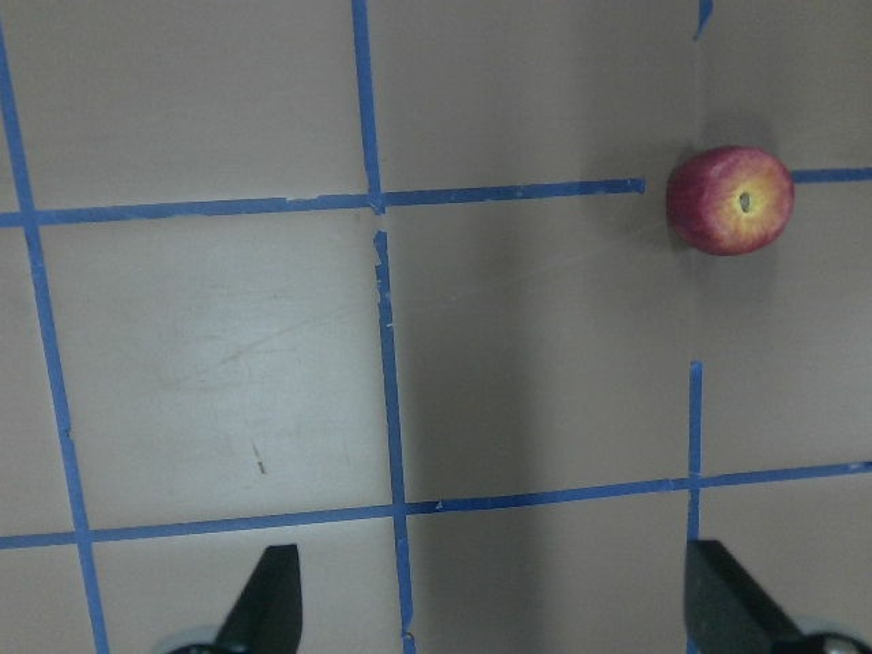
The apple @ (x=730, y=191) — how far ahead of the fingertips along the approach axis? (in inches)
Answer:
About 10.5 inches
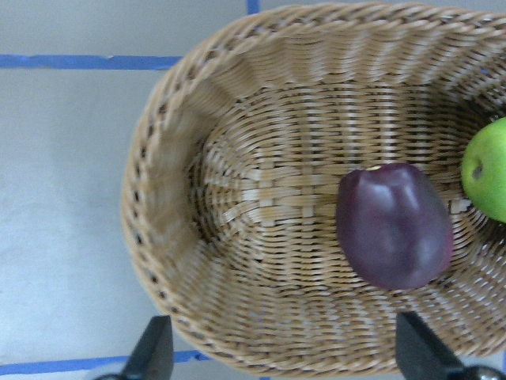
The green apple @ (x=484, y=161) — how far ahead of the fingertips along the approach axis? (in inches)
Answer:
About 4.4 inches
